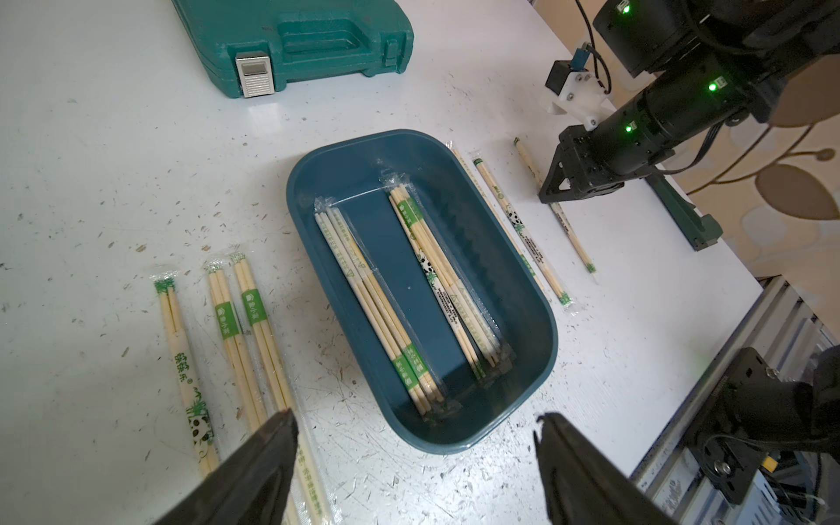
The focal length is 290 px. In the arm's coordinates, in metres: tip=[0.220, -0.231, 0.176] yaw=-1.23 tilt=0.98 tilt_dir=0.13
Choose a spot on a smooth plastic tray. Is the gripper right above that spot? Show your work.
Smooth plastic tray: pixel (339, 172)
Spot straight below the gripper: (357, 424)
Gap right in the image ~ -0.040 m
Gap up in the image ~ 0.196 m
Image right, in the arm's axes = (cos(yaw), sin(yaw)) = (cos(-1.23), sin(-1.23)) = (0.334, -0.942)
Image up, in the arm's axes = (-sin(yaw), cos(yaw)) = (0.942, 0.334)
Move = gap right * image right + gap up * image up = -0.040 * (0.334, -0.942) + 0.196 * (0.942, 0.334) = (0.171, 0.103) m
Goal = tip + move = (0.220, -0.231) + (0.171, 0.103) = (0.391, -0.128) m
Distance to move = sqrt(0.171**2 + 0.103**2) = 0.200 m
Lined up (within 0.02 m)? 0.200 >= 0.02, so no
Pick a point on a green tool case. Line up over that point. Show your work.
Green tool case: pixel (310, 39)
Spot straight below the gripper: (357, 424)
Gap right in the image ~ -0.095 m
Gap up in the image ~ 0.379 m
Image right, in the arm's axes = (cos(yaw), sin(yaw)) = (cos(-1.23), sin(-1.23)) = (0.334, -0.942)
Image up, in the arm's axes = (-sin(yaw), cos(yaw)) = (0.942, 0.334)
Move = gap right * image right + gap up * image up = -0.095 * (0.334, -0.942) + 0.379 * (0.942, 0.334) = (0.325, 0.216) m
Goal = tip + move = (0.220, -0.231) + (0.325, 0.216) = (0.545, -0.015) m
Distance to move = sqrt(0.325**2 + 0.216**2) = 0.390 m
Lined up before moving (within 0.02 m)? 0.390 >= 0.02, so no
